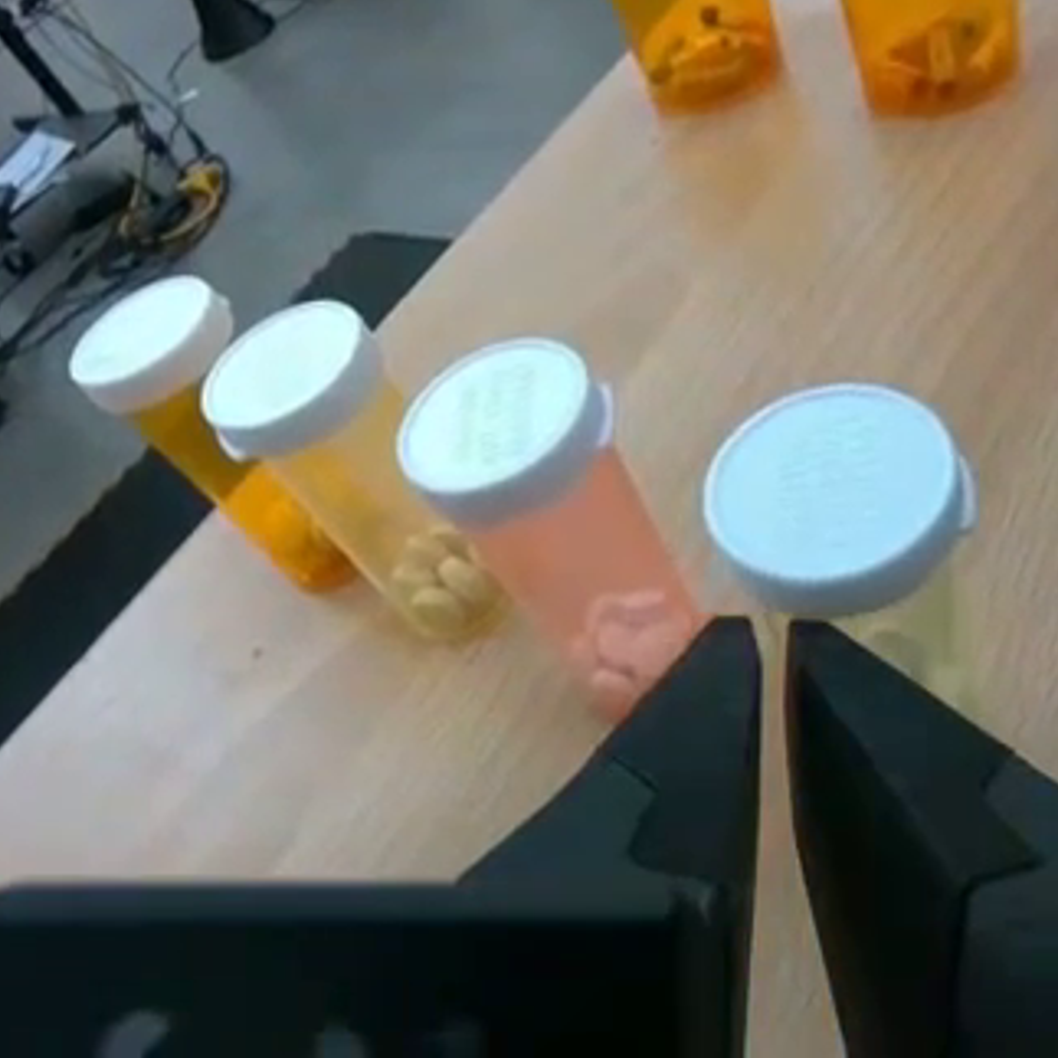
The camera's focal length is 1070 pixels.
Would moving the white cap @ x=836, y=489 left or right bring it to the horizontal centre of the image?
left
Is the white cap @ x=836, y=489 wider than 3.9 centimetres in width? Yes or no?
no
